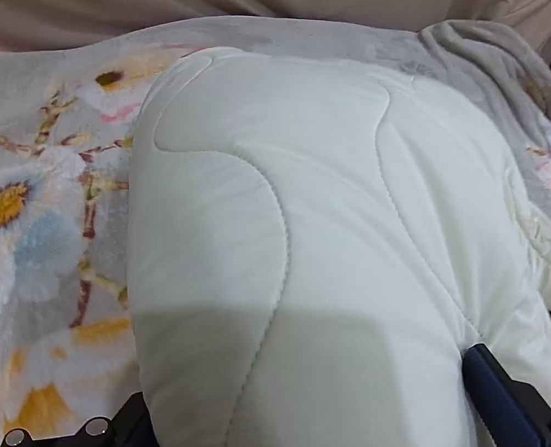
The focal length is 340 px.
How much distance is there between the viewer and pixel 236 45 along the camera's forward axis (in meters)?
0.394

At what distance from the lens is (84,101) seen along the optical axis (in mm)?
318

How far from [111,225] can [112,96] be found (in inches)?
6.95

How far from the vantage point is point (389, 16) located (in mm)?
517

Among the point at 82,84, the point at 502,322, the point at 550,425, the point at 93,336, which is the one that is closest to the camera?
the point at 550,425

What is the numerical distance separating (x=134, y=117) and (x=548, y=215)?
0.476m

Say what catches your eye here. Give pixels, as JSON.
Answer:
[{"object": "cream quilted padded garment", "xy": [307, 250]}, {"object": "grey floral blanket", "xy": [0, 206]}]

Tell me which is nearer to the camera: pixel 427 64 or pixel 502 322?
pixel 502 322

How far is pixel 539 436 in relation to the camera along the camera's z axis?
0.050 metres

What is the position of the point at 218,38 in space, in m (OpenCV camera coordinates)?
(-0.085, -0.252, 0.406)

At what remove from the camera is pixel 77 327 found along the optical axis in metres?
0.178

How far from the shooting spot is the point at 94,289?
0.198 metres

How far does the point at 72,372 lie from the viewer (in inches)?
6.20

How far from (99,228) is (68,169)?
0.307 ft

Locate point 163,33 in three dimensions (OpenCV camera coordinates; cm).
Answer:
(-17.2, -27.6, 41.6)

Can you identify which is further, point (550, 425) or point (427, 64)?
point (427, 64)

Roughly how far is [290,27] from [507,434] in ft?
1.787

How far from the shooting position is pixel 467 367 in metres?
0.089
